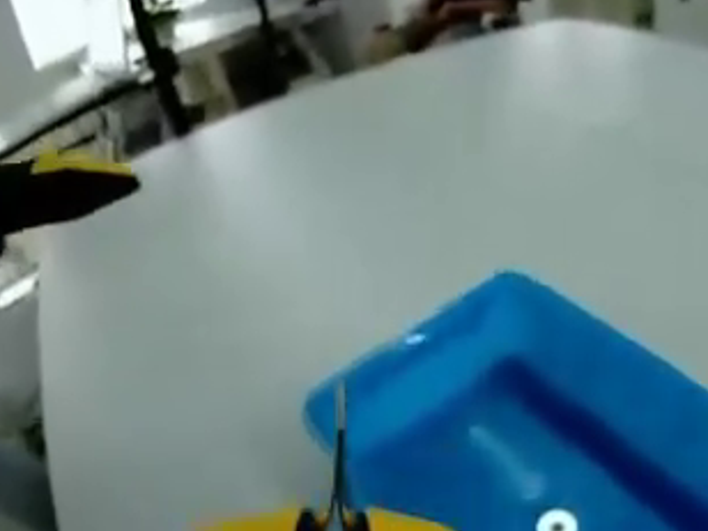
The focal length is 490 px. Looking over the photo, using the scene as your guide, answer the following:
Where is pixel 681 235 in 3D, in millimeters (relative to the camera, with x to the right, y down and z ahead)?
(245, -23, 304)

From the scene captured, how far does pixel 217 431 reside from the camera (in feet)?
0.812

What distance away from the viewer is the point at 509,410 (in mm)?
223

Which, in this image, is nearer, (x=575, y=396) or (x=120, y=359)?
(x=575, y=396)

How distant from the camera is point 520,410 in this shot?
22.1 cm

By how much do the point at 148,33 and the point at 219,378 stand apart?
753mm

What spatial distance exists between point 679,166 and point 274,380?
40.3 centimetres

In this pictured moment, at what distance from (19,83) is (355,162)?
4.031 metres

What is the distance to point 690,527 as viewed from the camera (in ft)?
0.485

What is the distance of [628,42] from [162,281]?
905mm

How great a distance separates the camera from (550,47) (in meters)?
0.770

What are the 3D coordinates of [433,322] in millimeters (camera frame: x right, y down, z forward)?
(35, 26, 214)

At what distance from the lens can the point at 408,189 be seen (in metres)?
0.422

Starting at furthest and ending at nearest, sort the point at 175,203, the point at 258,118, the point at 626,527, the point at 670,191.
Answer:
the point at 258,118, the point at 175,203, the point at 670,191, the point at 626,527

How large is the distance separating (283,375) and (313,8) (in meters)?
2.107

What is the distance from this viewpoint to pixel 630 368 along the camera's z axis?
178mm

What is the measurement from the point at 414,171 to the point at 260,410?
279 millimetres

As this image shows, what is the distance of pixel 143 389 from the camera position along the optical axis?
0.922 feet

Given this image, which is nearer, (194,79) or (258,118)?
(258,118)

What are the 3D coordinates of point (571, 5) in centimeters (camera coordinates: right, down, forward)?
(146.5, -171.8, 267.5)

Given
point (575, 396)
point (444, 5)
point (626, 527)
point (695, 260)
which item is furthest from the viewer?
point (444, 5)

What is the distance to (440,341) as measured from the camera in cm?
21.3

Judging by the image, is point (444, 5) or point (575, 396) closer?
point (575, 396)
